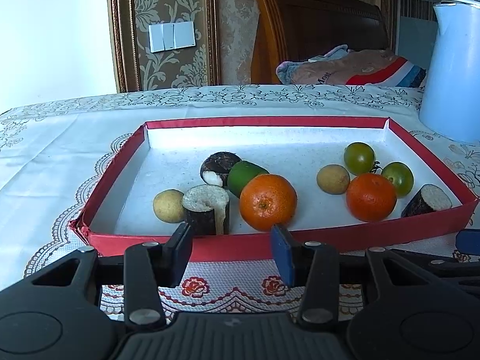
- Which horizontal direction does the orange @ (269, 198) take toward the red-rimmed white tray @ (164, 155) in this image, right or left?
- Left.
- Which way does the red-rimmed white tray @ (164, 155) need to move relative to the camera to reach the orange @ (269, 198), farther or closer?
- Closer.
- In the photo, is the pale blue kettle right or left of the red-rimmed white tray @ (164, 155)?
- Right.
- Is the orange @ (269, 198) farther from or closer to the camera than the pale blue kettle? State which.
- Closer.
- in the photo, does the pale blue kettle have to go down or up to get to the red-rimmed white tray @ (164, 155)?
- Down.
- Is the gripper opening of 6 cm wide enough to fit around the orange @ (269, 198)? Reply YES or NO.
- YES.
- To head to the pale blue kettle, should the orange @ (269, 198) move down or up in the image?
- Up.
